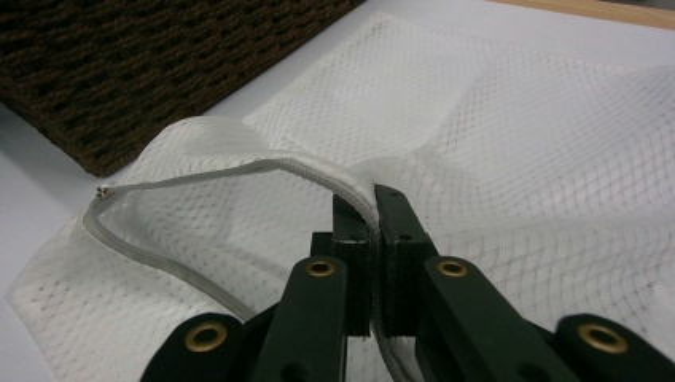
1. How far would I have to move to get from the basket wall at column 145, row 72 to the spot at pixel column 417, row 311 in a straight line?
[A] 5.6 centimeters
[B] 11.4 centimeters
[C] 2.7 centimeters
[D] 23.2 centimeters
D
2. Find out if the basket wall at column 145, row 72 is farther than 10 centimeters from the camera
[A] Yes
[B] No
A
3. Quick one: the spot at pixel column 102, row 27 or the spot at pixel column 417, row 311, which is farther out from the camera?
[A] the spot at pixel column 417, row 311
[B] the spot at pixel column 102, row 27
B
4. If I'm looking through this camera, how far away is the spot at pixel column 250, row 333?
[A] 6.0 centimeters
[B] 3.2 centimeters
A
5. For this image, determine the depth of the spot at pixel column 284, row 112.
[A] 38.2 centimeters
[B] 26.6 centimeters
B
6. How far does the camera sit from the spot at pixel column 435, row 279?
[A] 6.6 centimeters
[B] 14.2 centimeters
A
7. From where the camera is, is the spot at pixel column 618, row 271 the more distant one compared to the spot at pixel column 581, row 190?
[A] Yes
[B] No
B
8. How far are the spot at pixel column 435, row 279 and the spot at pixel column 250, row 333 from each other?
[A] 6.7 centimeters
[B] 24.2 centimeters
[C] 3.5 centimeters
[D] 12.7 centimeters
C
